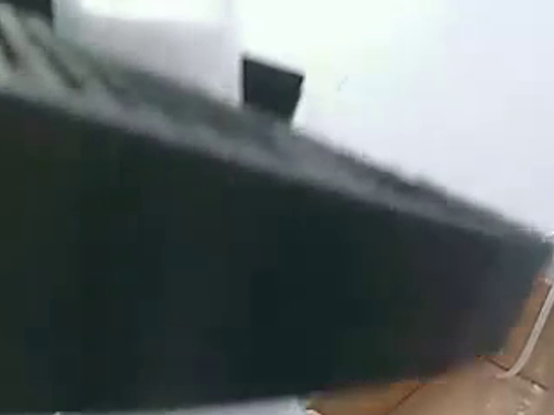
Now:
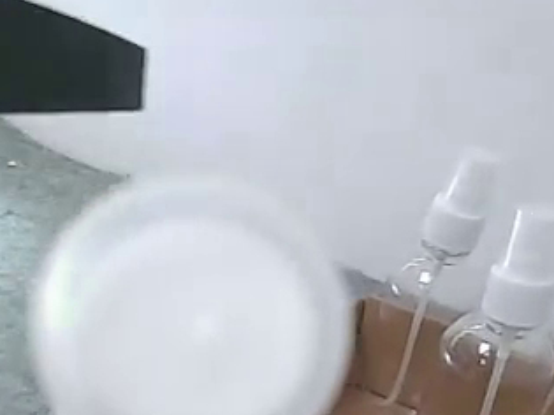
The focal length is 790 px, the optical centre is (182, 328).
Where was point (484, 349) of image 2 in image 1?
out of view
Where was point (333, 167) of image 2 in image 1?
[463, 110]
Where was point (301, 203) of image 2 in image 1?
[423, 146]
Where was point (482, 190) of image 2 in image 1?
out of view
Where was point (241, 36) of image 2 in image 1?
out of view
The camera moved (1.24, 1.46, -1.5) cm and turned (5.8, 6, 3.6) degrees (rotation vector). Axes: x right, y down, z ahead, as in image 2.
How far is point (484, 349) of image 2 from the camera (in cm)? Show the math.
Same point in image 1: out of view, so can't triangulate
Estimated depth ≈ 29.1 cm
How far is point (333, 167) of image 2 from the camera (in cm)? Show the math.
Same point in image 1: (463, 110)
Lens distortion: small
Corrected for the turn = (463, 110) rotated by (-5.8, -6, -3.6) degrees = (357, 185)
Disparity in x = 357 - 333 = 24 px
Pixels from centre = 357 - 182 = 175 px
Depth = (focal length × move right - pixels from centre × move ahead) / disparity = (790 × 1.24 - 175 × (-1.5)) / 24 = (979.6 - (-262.5)) / 24 = 1242.1 / 24 = 51.8 cm
